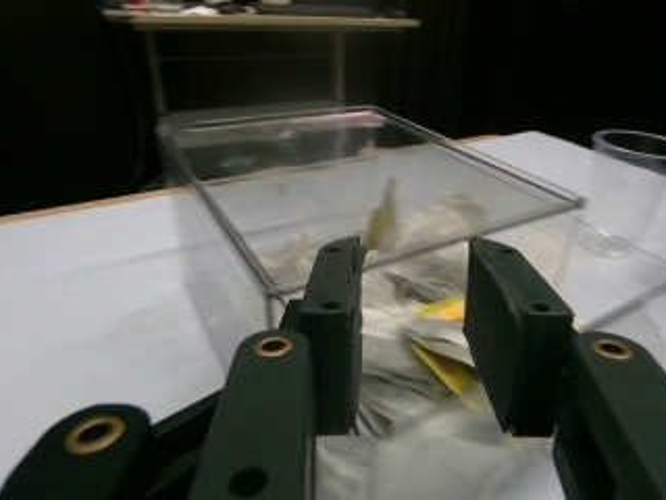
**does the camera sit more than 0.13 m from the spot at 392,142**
Yes.

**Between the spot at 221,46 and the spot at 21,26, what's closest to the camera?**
The spot at 21,26.

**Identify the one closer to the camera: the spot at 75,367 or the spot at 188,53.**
The spot at 75,367.

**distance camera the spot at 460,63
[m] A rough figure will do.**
About 1.7 m.

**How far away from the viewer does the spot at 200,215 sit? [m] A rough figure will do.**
About 0.2 m.

